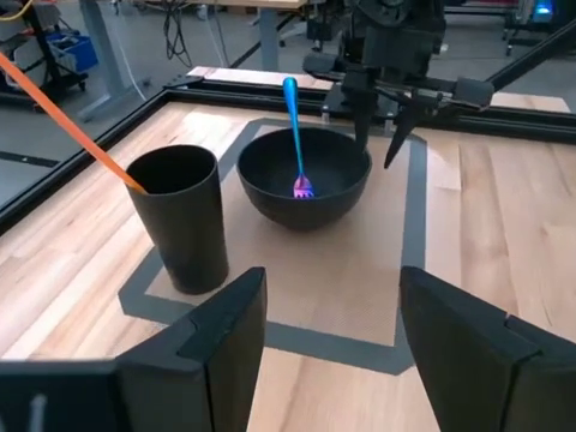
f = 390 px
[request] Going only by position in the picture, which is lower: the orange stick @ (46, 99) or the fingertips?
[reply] the fingertips
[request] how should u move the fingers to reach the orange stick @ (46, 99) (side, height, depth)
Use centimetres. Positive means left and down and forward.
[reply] (16.7, -4.5, 15.1)
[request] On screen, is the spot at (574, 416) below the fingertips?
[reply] yes
